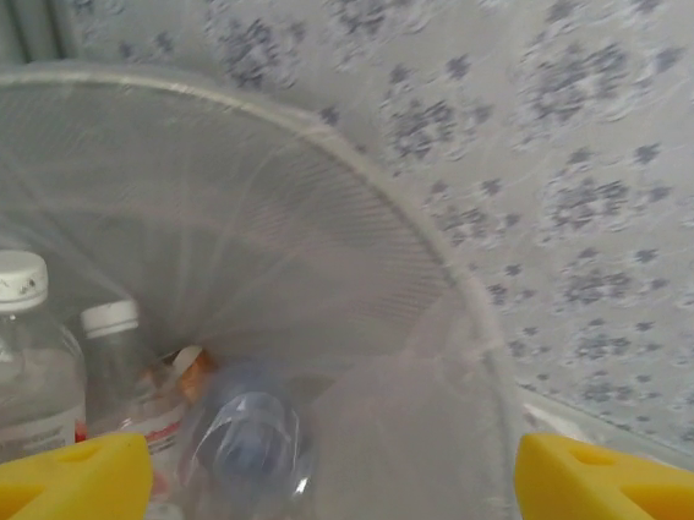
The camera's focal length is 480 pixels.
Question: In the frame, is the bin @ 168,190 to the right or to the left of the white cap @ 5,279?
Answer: right

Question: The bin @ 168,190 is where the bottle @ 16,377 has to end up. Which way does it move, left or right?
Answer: right

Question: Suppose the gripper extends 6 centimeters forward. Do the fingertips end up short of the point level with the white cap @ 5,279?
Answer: yes

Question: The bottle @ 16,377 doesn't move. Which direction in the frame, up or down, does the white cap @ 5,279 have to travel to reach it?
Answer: down

